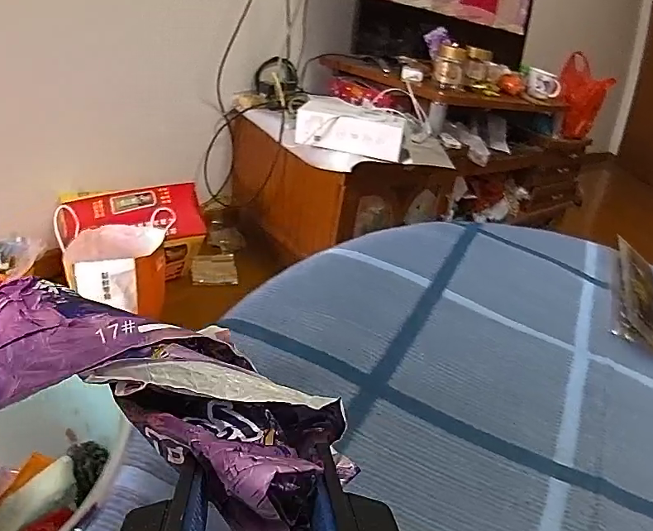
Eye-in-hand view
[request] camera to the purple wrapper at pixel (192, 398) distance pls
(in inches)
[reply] 5.0 in
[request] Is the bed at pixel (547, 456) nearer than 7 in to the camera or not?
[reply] no
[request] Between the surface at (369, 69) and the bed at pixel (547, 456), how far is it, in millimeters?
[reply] 1348 mm
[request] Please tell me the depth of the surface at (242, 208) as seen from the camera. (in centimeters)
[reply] 151.5 cm
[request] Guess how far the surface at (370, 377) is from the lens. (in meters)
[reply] 0.248 m
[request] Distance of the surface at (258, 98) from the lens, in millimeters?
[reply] 1391 mm
